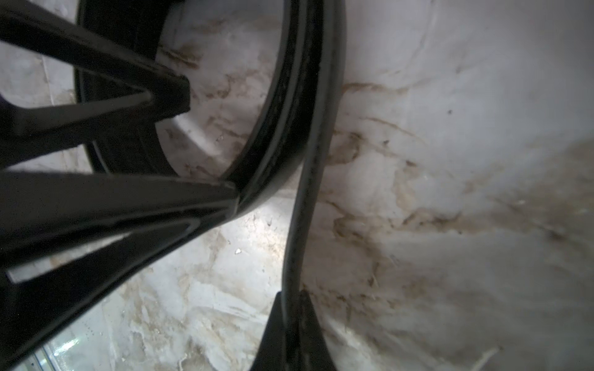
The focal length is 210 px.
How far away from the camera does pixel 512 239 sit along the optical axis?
7.0cm

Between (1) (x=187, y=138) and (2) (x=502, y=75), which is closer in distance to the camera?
(2) (x=502, y=75)

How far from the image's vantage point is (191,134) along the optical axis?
12.3cm

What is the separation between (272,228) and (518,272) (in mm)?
95

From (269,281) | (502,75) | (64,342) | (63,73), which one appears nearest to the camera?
(502,75)

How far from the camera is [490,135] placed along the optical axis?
71 mm

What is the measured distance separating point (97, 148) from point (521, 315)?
0.198 metres

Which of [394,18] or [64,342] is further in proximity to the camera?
[64,342]

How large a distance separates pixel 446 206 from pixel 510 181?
0.064 feet

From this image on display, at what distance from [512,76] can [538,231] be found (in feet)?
0.157

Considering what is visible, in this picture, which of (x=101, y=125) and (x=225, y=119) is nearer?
(x=101, y=125)

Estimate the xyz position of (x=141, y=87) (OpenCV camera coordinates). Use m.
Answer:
(-0.057, -0.035, 0.079)

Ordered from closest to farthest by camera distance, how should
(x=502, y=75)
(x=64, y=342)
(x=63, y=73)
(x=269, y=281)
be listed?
(x=502, y=75) → (x=269, y=281) → (x=63, y=73) → (x=64, y=342)

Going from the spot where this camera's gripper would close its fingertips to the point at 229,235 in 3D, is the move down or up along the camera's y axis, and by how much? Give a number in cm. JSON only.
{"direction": "up", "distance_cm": 2.4}

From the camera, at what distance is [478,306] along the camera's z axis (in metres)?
0.076

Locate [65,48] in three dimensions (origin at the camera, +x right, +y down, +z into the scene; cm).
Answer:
(-6.7, -3.8, 6.1)

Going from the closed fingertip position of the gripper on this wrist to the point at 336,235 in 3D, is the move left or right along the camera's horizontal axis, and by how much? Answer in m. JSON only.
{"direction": "right", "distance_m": 0.019}

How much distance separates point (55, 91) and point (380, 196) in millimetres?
274

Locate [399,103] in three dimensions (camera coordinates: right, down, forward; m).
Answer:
(0.041, -0.029, 0.080)

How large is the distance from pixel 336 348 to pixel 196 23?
0.173 meters

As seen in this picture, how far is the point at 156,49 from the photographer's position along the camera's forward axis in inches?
5.07

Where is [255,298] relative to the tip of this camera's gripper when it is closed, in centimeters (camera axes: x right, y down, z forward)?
(-2.1, 0.8, 1.9)

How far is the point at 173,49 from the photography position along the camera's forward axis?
0.124 m

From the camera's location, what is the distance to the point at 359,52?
84 mm

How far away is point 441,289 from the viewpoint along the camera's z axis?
0.262ft

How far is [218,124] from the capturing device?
11.5cm

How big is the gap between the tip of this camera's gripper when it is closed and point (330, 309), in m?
0.018
